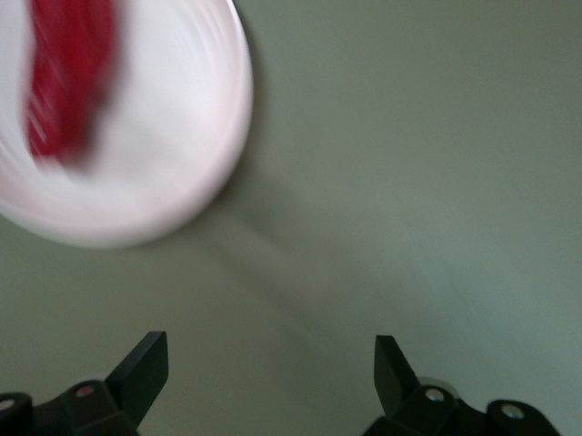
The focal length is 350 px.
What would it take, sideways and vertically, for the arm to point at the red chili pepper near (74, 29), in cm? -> Left: 11.2 cm, then up: 16.6 cm
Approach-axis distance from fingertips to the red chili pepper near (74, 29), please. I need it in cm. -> 4.5 cm
